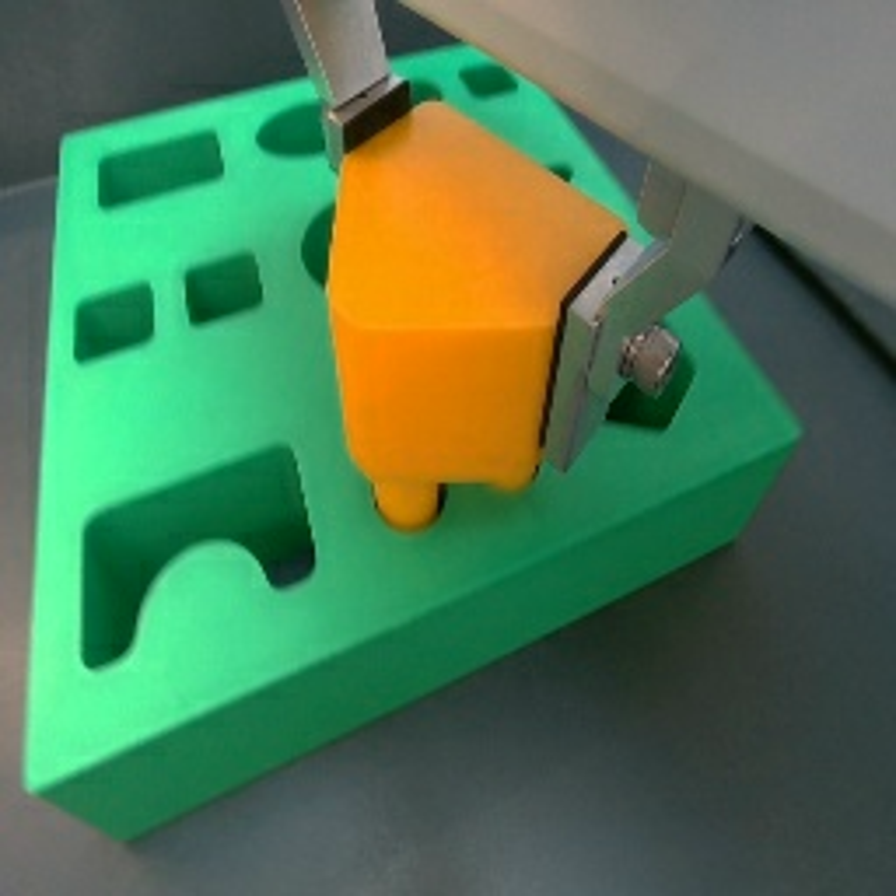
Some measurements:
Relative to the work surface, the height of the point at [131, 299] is 1.8 inches.
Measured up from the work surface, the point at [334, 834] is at 0.0 inches.
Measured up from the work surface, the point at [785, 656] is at 0.0 inches.
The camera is 7.2 inches above the work surface.
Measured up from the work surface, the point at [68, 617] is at 1.9 inches.
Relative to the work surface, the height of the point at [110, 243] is 1.9 inches.
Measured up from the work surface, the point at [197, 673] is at 1.9 inches.
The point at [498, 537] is 1.9 inches above the work surface.
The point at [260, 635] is 1.9 inches above the work surface.
